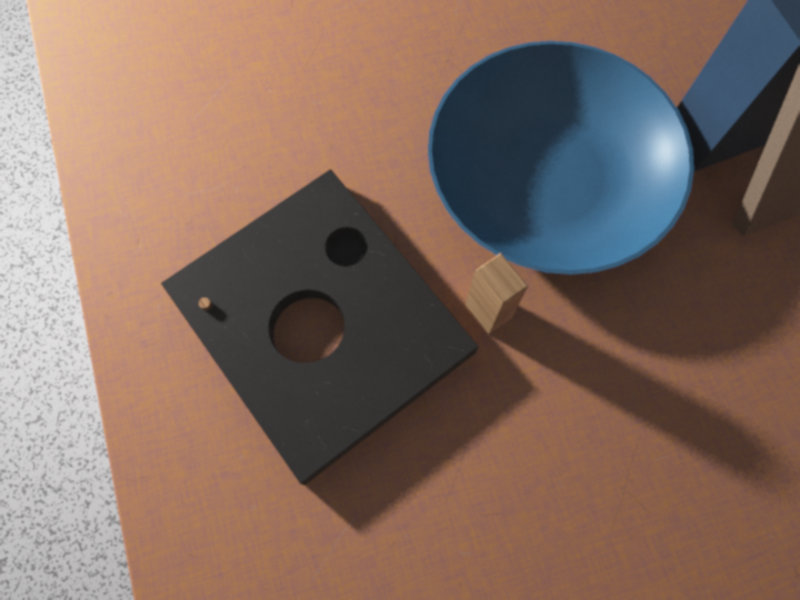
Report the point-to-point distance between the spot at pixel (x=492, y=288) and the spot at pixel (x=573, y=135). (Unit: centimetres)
17.8
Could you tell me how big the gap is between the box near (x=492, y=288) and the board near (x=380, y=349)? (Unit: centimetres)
1.5
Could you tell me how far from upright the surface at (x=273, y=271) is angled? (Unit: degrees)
90
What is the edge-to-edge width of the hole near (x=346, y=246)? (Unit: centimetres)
3.0
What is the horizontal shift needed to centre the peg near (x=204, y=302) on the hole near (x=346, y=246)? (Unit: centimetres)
10.3
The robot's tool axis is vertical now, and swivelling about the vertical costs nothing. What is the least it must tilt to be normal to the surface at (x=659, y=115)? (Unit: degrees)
52
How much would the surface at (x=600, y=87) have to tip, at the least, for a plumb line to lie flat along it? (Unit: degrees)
48
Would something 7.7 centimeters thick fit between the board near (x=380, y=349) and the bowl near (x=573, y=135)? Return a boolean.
False
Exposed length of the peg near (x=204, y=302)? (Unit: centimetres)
0.6
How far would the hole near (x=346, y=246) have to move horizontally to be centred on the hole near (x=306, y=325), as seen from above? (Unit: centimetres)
6.3
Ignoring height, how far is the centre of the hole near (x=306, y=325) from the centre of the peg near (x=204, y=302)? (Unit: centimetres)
7.0
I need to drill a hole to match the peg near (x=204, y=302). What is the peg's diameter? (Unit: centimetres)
0.7
